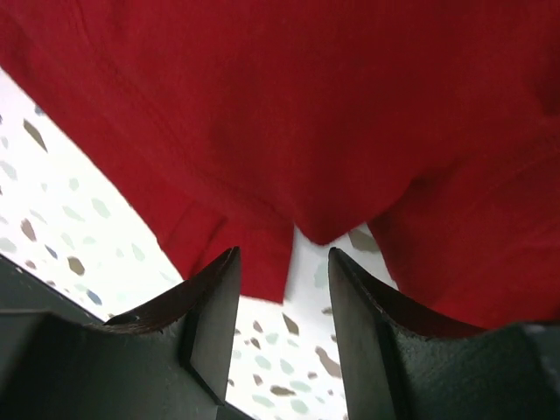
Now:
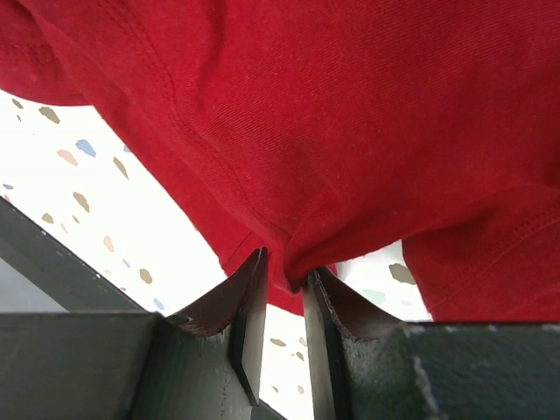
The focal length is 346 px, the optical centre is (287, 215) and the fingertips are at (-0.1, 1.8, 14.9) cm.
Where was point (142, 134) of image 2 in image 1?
[51, 85]
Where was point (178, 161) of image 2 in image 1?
[101, 119]
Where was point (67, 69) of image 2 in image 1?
out of view
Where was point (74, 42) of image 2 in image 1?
out of view
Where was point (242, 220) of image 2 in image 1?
[182, 186]
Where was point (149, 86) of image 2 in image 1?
[48, 10]
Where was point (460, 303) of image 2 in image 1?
[428, 265]
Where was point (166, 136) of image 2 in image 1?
[80, 80]
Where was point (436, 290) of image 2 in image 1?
[402, 252]
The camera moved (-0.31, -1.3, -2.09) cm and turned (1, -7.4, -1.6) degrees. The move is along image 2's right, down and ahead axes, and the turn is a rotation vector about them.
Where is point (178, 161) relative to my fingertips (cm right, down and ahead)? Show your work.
In image 1: (101, 119)
Lens distortion: small
Without the rotation = (101, 119) rotated by (-1, 7.4, 1.6) degrees = (158, 126)
Parallax in y = 126 - 161 = -35 px
Pixels from centre = 126 - 215 = -89 px
Depth = (focal length · move down - pixels from centre · move ahead) / parallax = (346 · (-1.3) - (-89) · (-2.09)) / (-35) = (-449.8 - 186.01) / (-35) = -635.81 / (-35) = 18.2 cm
Right of the camera = (x - centre x) · depth / focal length = (178 - 287) · 18.2 / 346 = -5.7 cm
Down from the camera = (y - centre y) · depth / focal length = (161 - 215) · 18.2 / 346 = -2.8 cm
From the fingertips = (right, down, depth) - fingertips = (-5.7, -2.8, 18.2) - (-0.1, 1.8, 14.9) = (-5.6, -4.6, 3.3) cm
Between the fingers? no
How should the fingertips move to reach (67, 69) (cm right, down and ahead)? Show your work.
In image 1: out of view, so can't triangulate
Depth by eye ≈ 16.1 cm
Right of the camera ≈ -10.4 cm
Down from the camera ≈ -6.9 cm
From the fingertips = (right, down, depth) - fingertips = (-10.4, -6.9, 16.1) - (-0.1, 1.8, 14.9) = (-10.3, -8.7, 1.2) cm
Between the fingers? no
